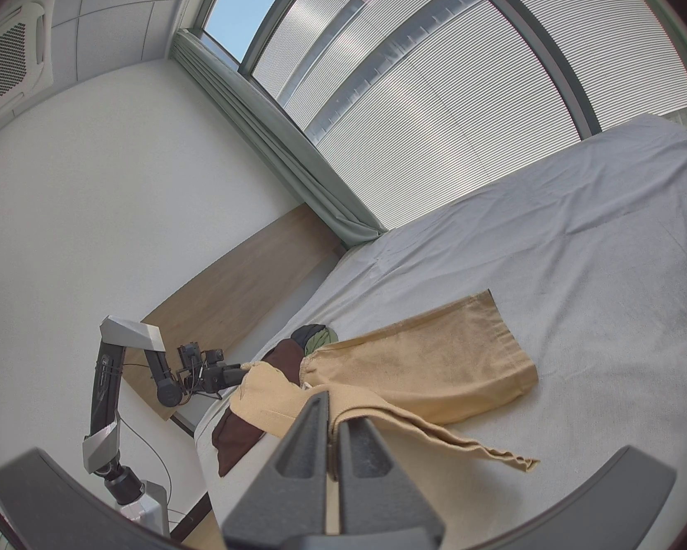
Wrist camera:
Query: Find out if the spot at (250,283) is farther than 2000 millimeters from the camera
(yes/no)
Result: No.
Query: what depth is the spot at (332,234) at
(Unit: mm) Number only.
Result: 1537
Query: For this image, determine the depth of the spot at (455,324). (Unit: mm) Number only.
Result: 367
